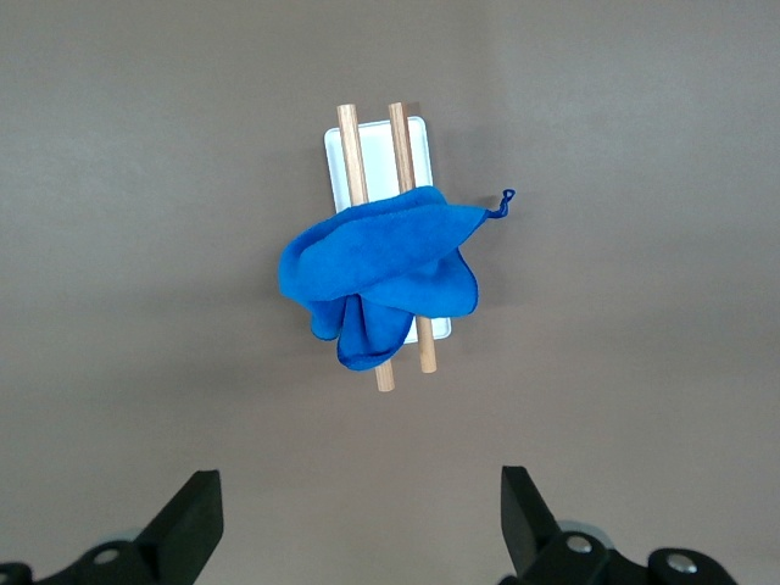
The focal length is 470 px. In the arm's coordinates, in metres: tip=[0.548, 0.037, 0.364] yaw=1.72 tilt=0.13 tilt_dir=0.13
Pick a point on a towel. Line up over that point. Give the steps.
Towel: at (379, 274)
Going straight down, the gripper lands at: (381, 310)
Offset right in the image ≈ 0.000 m
Offset up in the image ≈ 0.033 m
Image right, in the arm's axes = (cos(yaw), sin(yaw)) = (cos(1.72), sin(1.72)) = (-0.149, 0.989)
Image up, in the arm's axes = (-sin(yaw), cos(yaw)) = (-0.989, -0.149)
Move = offset right × image right + offset up × image up = 0.000 × (-0.149, 0.989) + 0.033 × (-0.989, -0.149) = (-0.033, -0.005) m
Goal = tip + move = (0.548, 0.037) + (-0.033, -0.005) = (0.515, 0.032) m
Distance to move = √((-0.033)² + (-0.005)²) = 0.033 m
Lined up before moving (within 0.02 m)? 0.033 ≥ 0.02, so no
